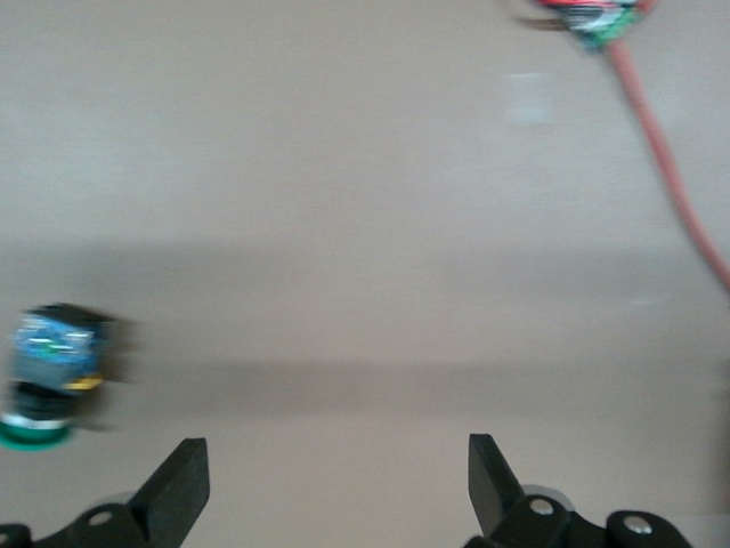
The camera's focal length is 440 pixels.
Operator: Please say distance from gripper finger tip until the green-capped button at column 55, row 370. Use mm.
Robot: 184 mm
